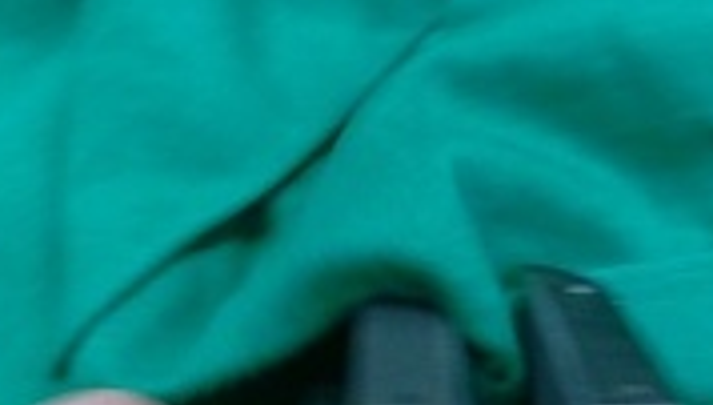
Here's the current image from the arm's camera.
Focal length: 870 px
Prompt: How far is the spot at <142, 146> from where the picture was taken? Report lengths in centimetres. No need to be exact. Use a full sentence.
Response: The spot at <142, 146> lies at roughly 11 cm from the camera.

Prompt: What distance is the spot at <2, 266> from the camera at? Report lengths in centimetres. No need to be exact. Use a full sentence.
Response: The spot at <2, 266> has a depth from the camera of 10 cm.

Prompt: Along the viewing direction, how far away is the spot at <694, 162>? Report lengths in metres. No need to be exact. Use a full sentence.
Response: The spot at <694, 162> lies at roughly 0.11 m from the camera.

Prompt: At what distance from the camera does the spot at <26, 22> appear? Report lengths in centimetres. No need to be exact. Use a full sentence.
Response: The camera is separated from the spot at <26, 22> by 14 cm.

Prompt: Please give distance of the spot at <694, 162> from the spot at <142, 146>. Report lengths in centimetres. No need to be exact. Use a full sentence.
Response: As the crow flies, the spot at <694, 162> to the spot at <142, 146> is 7 cm.

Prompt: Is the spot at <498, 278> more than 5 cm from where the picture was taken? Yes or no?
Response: yes

